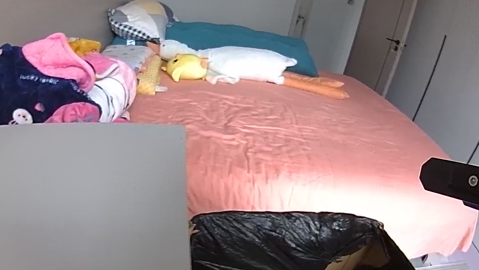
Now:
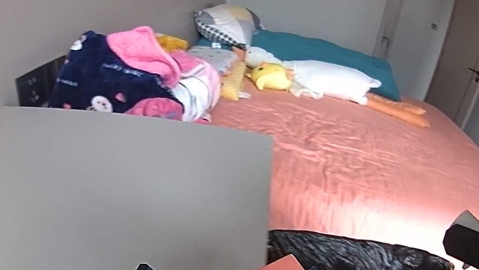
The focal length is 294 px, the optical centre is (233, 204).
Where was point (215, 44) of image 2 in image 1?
[130, 41]
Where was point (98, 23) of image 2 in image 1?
[14, 34]
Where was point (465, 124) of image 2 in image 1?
[386, 91]
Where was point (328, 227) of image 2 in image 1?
[256, 205]
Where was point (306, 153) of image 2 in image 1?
[226, 138]
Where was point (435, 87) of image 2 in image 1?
[353, 59]
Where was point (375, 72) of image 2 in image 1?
[291, 51]
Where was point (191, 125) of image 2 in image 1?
[110, 126]
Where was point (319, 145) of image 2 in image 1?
[238, 128]
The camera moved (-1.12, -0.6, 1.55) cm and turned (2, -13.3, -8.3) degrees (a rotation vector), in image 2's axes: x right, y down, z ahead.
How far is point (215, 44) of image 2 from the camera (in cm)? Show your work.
In image 1: (130, 41)
Lens distortion: too large to triangulate
Depth by eye ~ 165.9 cm
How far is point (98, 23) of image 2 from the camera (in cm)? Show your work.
In image 1: (14, 34)
Lens distortion: too large to triangulate
Depth by eye ~ 62.8 cm
